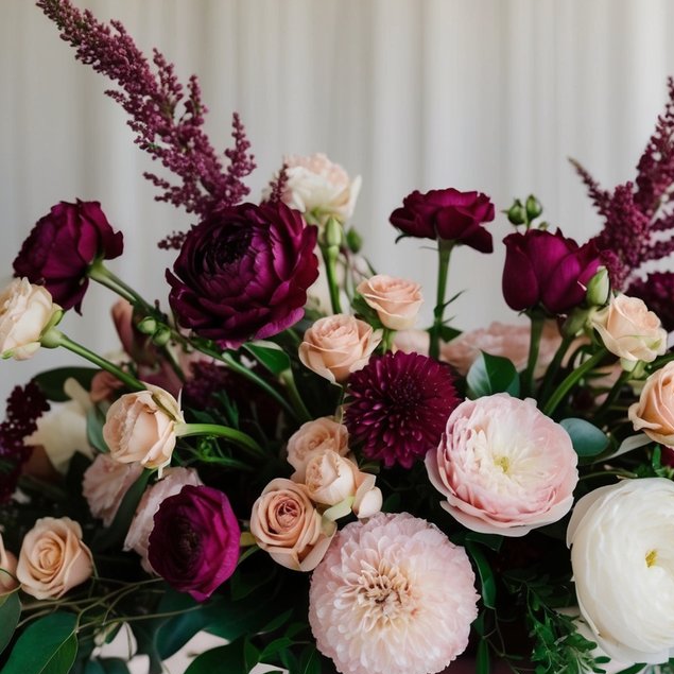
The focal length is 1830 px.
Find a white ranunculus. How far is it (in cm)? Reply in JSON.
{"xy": [646, 568], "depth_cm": 91.5}
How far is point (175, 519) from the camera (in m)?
0.911
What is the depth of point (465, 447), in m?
0.919
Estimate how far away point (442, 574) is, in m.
0.920
